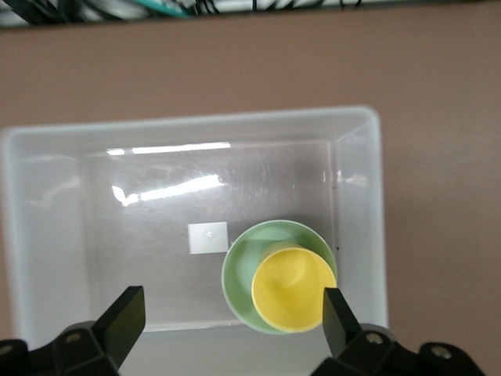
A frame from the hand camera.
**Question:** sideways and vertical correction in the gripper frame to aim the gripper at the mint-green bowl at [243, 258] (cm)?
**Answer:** 0.1 cm left; 2.6 cm down

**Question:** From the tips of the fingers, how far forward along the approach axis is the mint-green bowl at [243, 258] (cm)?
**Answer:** 16.5 cm

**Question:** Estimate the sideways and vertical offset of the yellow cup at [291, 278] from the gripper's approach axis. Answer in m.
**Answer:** 0.051 m right; 0.043 m down

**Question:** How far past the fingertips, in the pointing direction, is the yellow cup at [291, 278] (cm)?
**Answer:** 15.3 cm

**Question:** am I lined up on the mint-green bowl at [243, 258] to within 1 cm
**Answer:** nope

